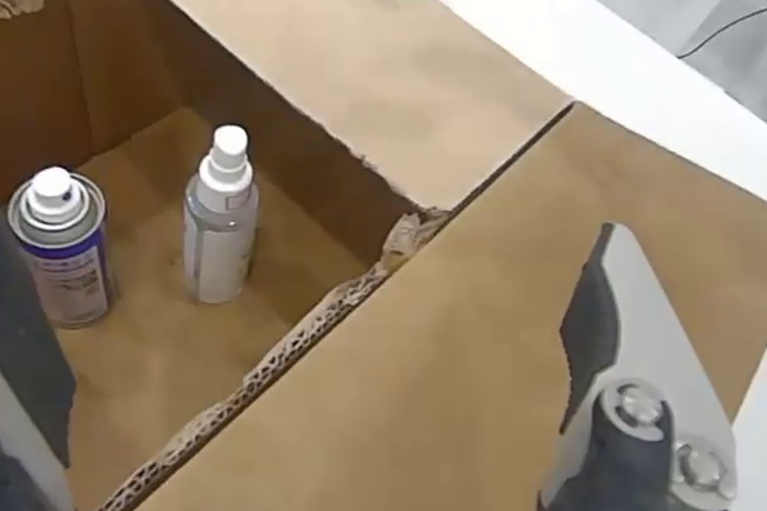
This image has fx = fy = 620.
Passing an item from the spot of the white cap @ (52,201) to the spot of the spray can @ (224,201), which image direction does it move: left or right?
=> right
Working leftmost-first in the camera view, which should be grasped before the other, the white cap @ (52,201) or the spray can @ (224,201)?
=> the white cap
